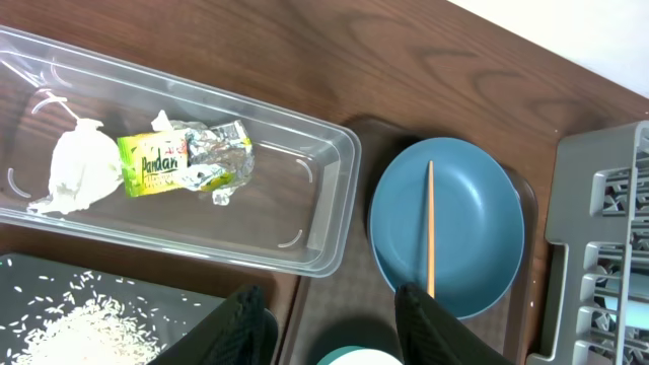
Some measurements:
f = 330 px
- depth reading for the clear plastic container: 0.37 m
